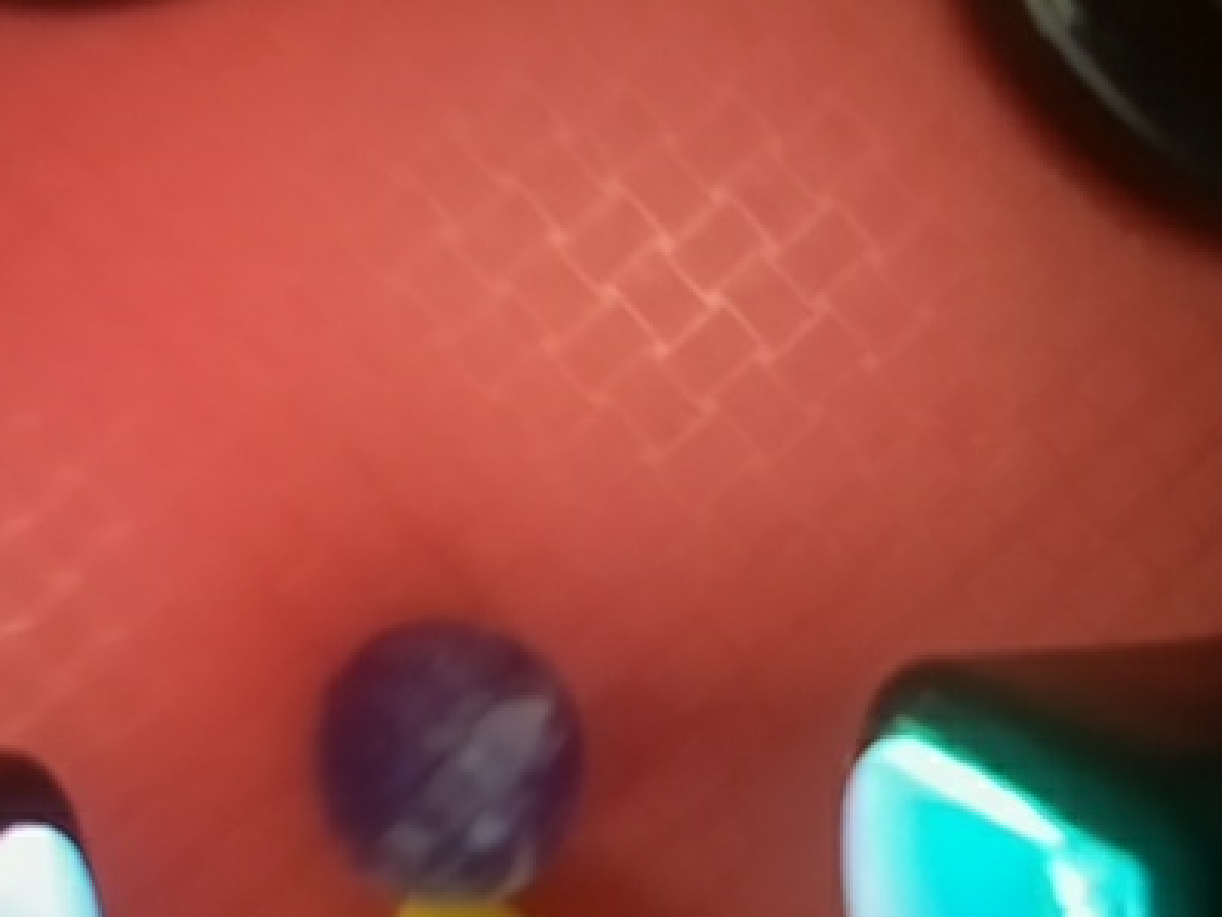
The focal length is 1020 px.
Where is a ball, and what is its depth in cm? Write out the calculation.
Location: (450, 736)
Edges: (450, 623), (450, 896)
Size in the image = 896 - 623 = 273 px
Actual size ≈ 2.3 cm
Distance = focal length * actual size / size in the image = 1020 * 2.3 / 273 = 8.6 cm
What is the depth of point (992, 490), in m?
0.11
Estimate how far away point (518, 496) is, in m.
0.11
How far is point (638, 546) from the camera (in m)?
0.11
